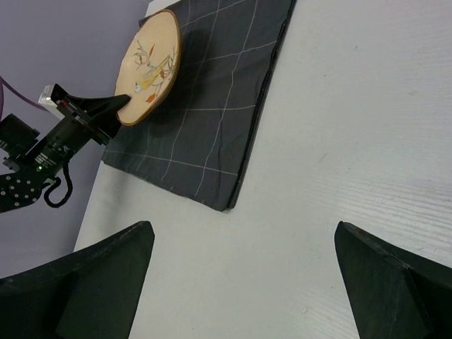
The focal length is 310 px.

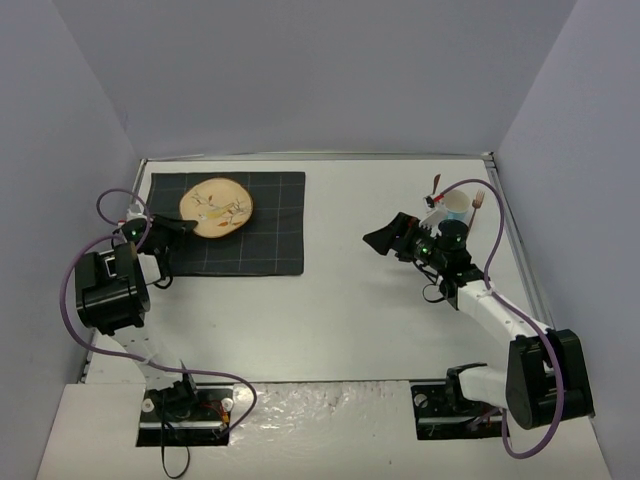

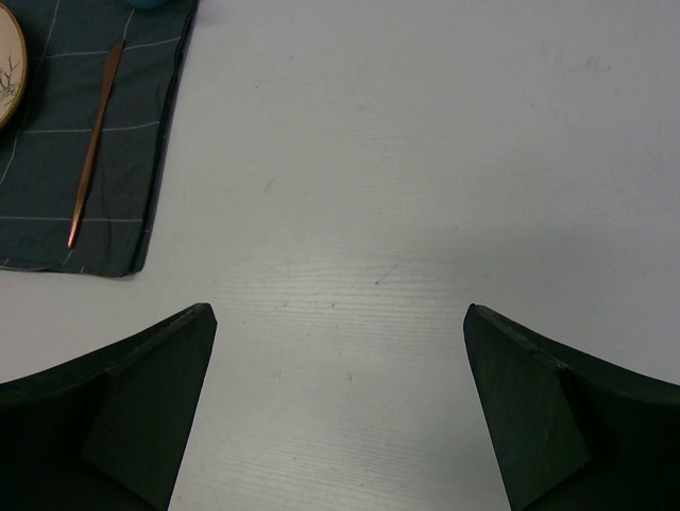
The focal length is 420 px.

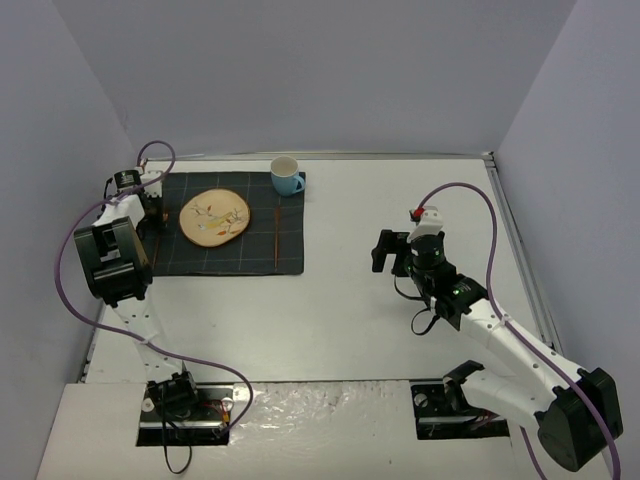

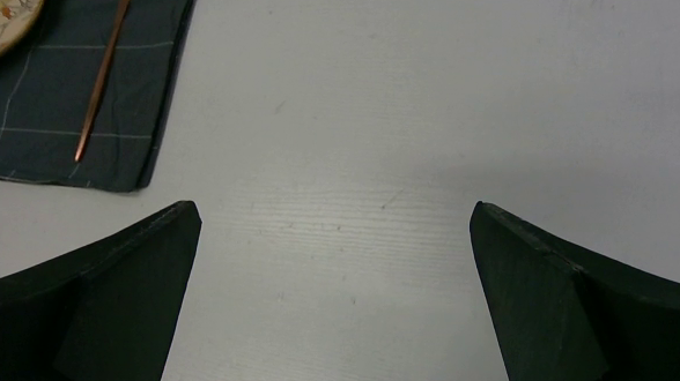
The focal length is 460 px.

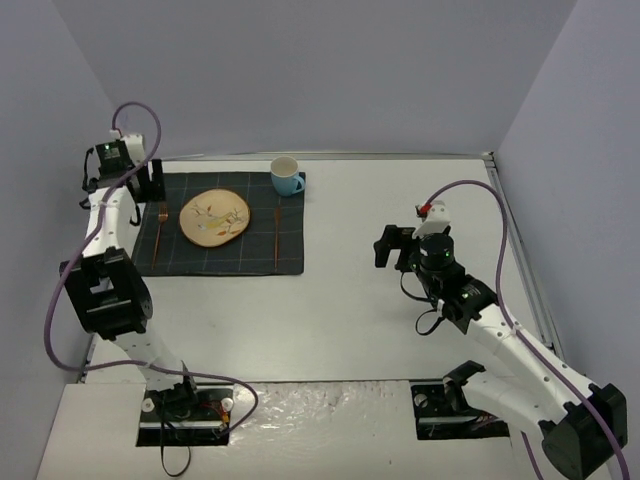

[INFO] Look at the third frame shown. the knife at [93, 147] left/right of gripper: Left
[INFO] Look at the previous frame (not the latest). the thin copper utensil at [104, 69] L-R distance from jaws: 212 mm to the left
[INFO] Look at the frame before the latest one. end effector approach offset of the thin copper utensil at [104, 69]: 248 mm
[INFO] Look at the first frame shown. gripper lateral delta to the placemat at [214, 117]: 43 mm to the left
